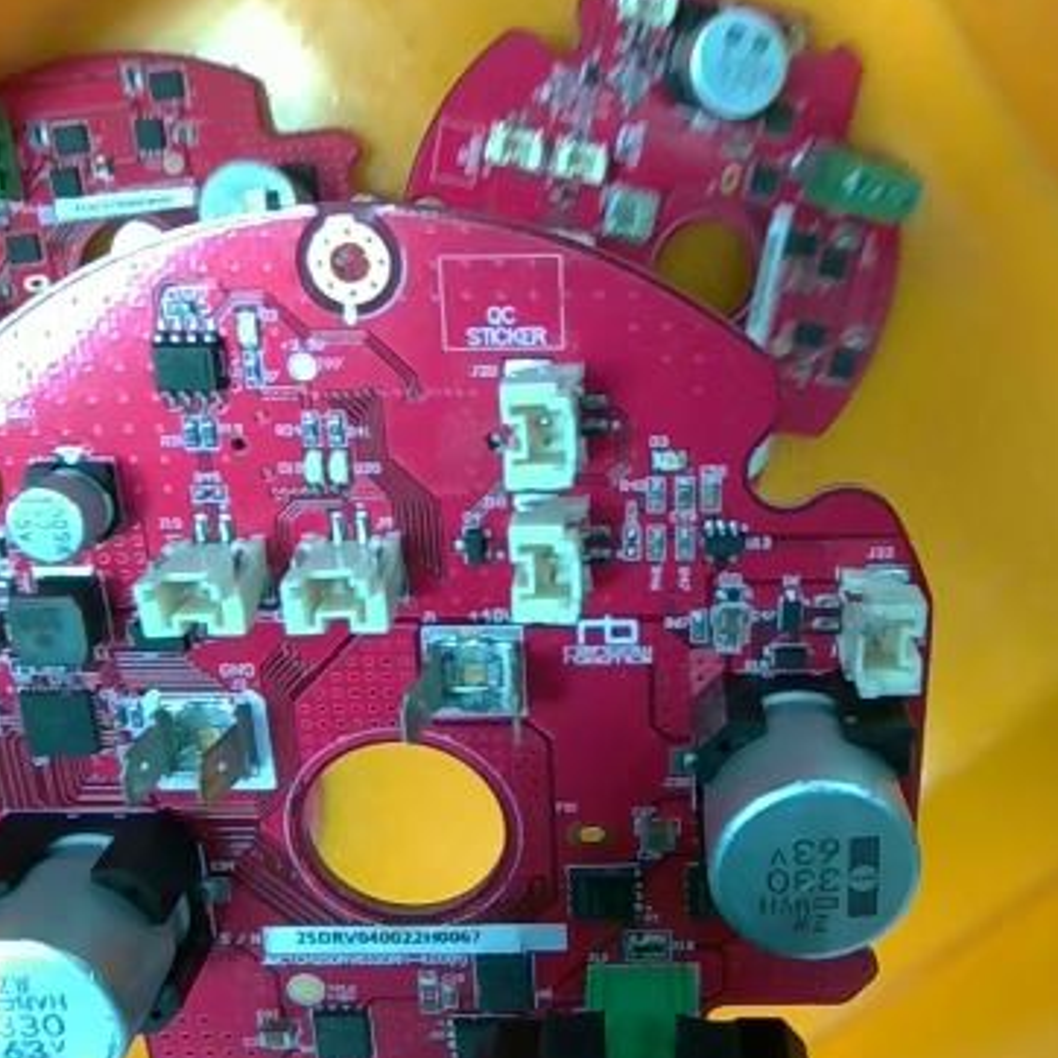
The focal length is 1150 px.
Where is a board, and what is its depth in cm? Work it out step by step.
Position in the image: (623, 141)
Endpoints: (497, 41), (892, 285)
Span in pixels = sqrt((892 - 497)^2 + (285 - 41)^2) = 464 px
Actual span: about 8.3 cm
Depth = focal length * actual span / span in pixels = 1150 * 8.3 / 464 = 20.6 cm
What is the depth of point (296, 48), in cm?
19.7
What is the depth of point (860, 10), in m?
0.202
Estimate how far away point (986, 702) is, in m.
0.249
